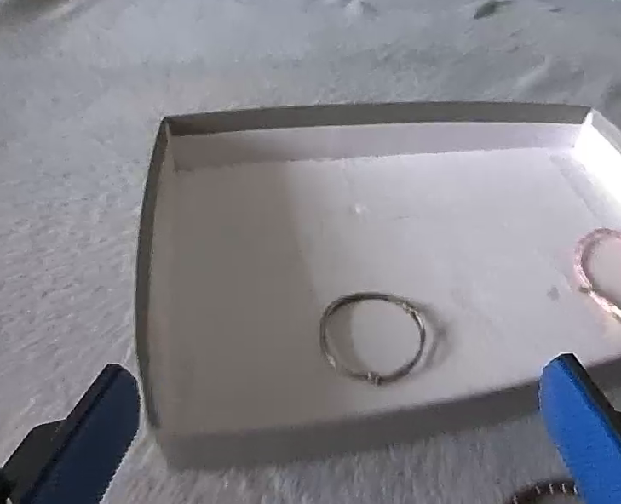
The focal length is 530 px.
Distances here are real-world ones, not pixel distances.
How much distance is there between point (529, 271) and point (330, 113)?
14.2 cm

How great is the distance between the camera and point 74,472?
81mm

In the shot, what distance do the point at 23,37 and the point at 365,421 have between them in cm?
46.5

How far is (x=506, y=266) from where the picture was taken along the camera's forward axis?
26.1 cm

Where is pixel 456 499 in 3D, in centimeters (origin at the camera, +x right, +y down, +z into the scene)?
(5.3, 9.4, 17.7)

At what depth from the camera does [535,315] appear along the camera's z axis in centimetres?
23.8

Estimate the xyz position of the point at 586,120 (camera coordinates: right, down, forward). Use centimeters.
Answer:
(19.4, -9.2, 32.6)

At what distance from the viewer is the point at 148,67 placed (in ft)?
1.302

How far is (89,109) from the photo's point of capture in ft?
1.136

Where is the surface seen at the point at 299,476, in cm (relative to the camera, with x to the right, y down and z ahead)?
(-0.5, 8.3, 18.2)

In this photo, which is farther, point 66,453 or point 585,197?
point 585,197

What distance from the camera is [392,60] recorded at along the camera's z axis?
43.3cm

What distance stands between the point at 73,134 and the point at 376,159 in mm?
202

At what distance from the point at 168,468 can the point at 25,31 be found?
0.447m

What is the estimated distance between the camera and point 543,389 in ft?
0.357

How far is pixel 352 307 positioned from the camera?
0.779ft

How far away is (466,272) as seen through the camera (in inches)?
10.14

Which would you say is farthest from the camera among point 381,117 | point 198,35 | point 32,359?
point 198,35

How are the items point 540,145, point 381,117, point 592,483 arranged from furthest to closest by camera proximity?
point 540,145, point 381,117, point 592,483

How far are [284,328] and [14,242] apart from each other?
15.4cm

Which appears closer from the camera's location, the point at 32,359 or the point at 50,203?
the point at 32,359

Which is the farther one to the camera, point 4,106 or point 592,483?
point 4,106

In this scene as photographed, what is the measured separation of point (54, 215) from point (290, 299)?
143 millimetres
